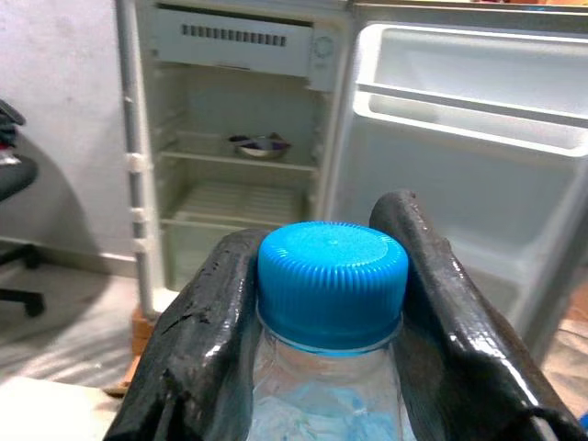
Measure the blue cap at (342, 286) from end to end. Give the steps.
Physical span ~ 2.8 cm
Edges: (259, 281), (403, 291)
Span in the image = sqrt((403 - 259)**2 + (291 - 281)**2) = 144 px
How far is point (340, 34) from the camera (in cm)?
64.8
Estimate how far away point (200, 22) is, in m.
0.780
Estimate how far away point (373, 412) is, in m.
0.079
